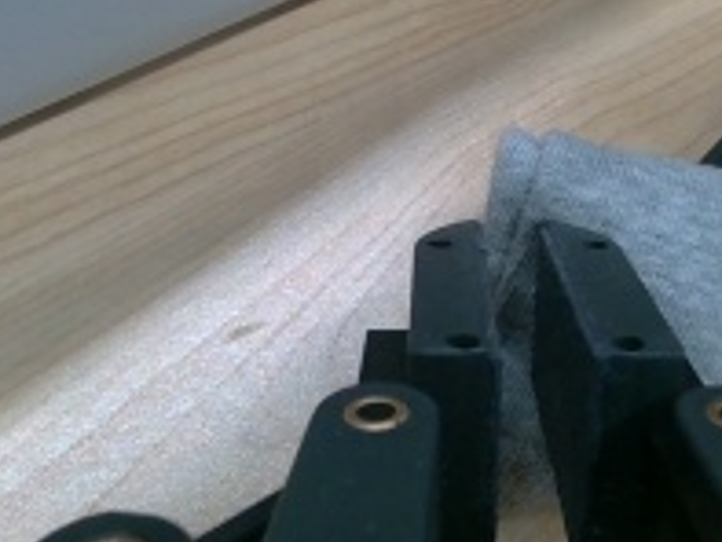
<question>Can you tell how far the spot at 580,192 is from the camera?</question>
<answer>3.7 inches</answer>
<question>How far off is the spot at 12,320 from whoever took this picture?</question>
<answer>4.7 inches</answer>
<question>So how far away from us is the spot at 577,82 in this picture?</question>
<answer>6.7 inches</answer>
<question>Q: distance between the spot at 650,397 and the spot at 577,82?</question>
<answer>4.8 inches</answer>
